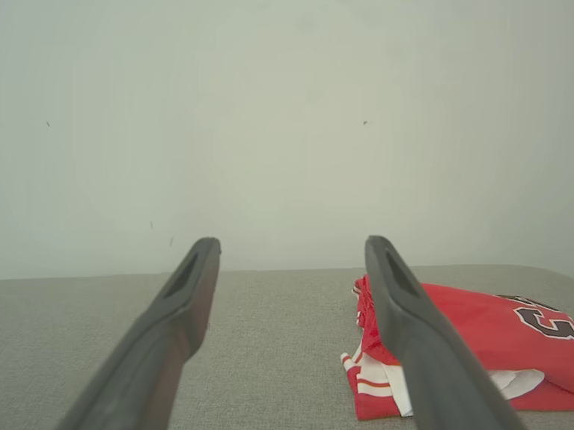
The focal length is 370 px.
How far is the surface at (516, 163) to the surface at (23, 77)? 841 millimetres
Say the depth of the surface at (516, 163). 581 millimetres
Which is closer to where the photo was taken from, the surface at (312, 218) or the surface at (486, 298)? The surface at (486, 298)
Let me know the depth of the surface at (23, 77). 654 millimetres
